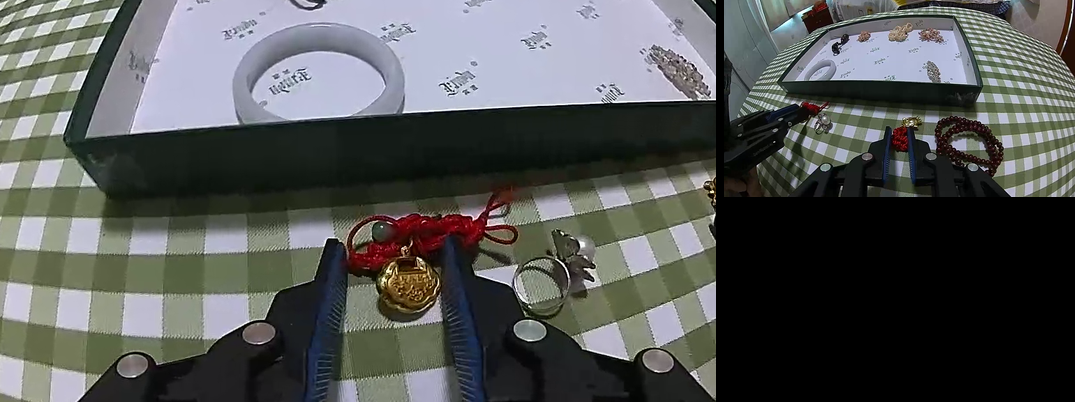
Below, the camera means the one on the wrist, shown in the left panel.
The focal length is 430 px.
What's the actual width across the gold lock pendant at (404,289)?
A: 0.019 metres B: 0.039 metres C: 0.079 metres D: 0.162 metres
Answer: A
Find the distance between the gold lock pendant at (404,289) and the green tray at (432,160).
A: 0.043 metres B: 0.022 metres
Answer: A
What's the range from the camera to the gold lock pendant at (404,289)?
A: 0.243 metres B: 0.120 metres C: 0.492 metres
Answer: B
